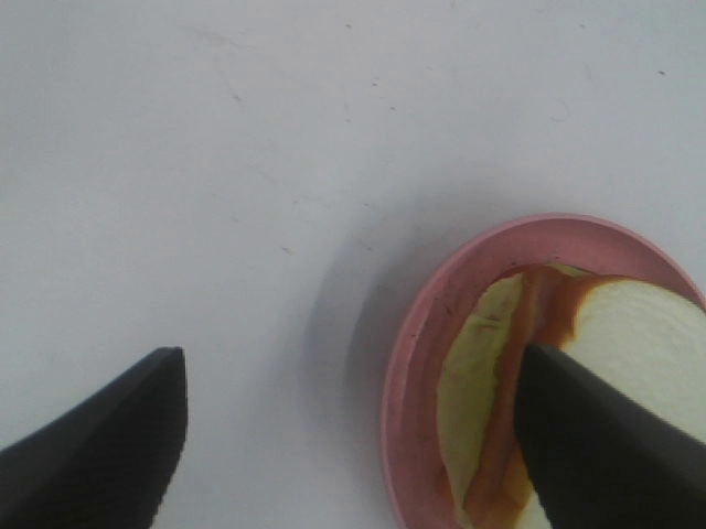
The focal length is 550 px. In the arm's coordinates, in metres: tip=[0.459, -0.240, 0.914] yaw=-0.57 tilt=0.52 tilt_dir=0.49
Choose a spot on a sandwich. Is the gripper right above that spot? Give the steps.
Sandwich: pixel (631, 351)
Where the gripper would land: (258, 330)
Error right in the image ≈ 0.170 m
Error up in the image ≈ -0.008 m
Image right, in the arm's axes = (cos(yaw), sin(yaw)) = (cos(-0.57), sin(-0.57)) = (0.842, -0.540)
Image up, in the arm's axes = (-sin(yaw), cos(yaw)) = (0.540, 0.842)
Move = error right × image right + error up × image up = 0.170 × (0.842, -0.540) + (-0.008) × (0.540, 0.842) = (0.139, -0.099) m
Target = tip + move = (0.459, -0.240) + (0.139, -0.099) = (0.598, -0.339) m
Distance to move = √(0.139² + (-0.099)²) = 0.171 m
Lined up (within 0.02 m)? 0.171 ≥ 0.02, so no
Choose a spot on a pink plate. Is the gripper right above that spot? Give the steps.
Pink plate: pixel (413, 363)
Where the gripper would land: (258, 330)
Error right in the image ≈ 0.076 m
Error up in the image ≈ -0.017 m
Image right, in the arm's axes = (cos(yaw), sin(yaw)) = (cos(-0.57), sin(-0.57)) = (0.842, -0.540)
Image up, in the arm's axes = (-sin(yaw), cos(yaw)) = (0.540, 0.842)
Move = error right × image right + error up × image up = 0.076 × (0.842, -0.540) + (-0.017) × (0.540, 0.842) = (0.055, -0.055) m
Target = tip + move = (0.459, -0.240) + (0.055, -0.055) = (0.514, -0.295) m
Distance to move = √(0.055² + (-0.055)²) = 0.078 m
Lined up (within 0.02 m)? 0.078 ≥ 0.02, so no
